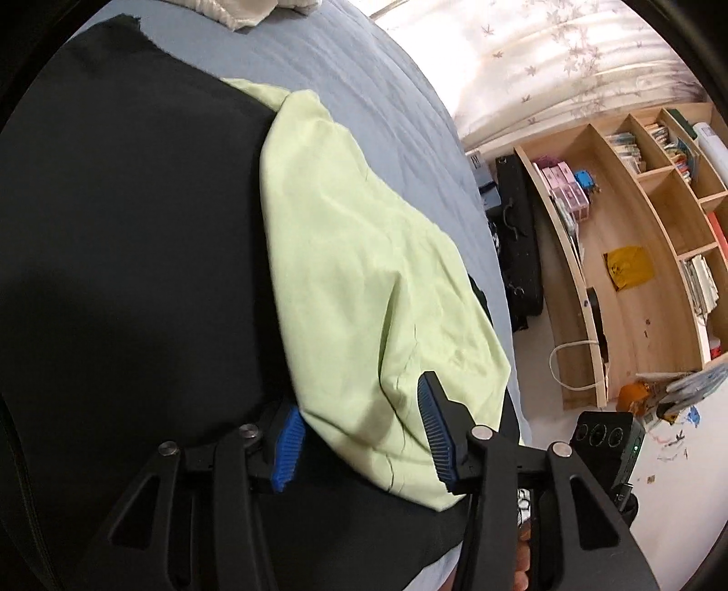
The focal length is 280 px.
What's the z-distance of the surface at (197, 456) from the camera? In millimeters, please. around 67 millimeters
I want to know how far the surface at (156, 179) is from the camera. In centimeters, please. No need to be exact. around 9 centimeters
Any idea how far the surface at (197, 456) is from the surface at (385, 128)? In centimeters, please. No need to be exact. around 44 centimeters
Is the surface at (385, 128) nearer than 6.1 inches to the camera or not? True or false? false
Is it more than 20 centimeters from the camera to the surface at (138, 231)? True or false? false
